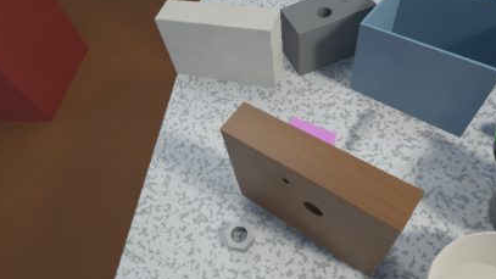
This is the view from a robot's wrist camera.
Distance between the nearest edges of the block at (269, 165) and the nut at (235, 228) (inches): 0.9
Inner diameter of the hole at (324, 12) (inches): 0.7
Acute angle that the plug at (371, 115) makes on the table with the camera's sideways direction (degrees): 54
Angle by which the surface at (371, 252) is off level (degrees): 90
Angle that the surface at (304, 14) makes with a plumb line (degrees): 90
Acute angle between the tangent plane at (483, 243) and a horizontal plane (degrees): 79
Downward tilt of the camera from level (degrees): 56
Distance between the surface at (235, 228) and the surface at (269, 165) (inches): 4.2
